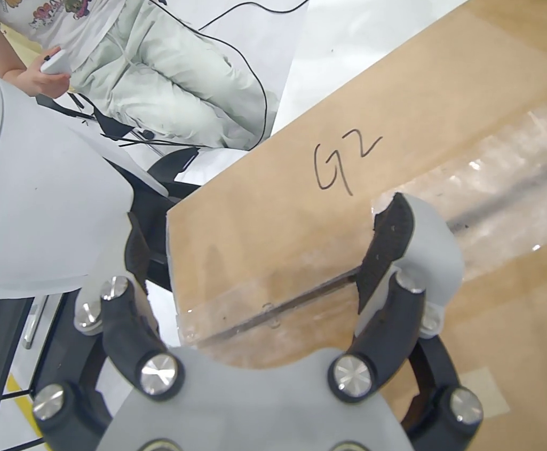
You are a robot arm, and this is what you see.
<question>At what distance from the camera does the spot at (115, 318) appear, in centimetres?</question>
<answer>7.2</answer>
<question>how far away is the spot at (159, 26) from the camera in this shot
(in centimetres)</question>
<answer>64.0</answer>
<question>Checking: how far is the spot at (115, 318) from the spot at (528, 227), in centimetres?</question>
<answer>17.3</answer>
<question>the spot at (528, 227) vs the spot at (39, 272), which is further away</question>
<answer>spot at (39, 272)</answer>
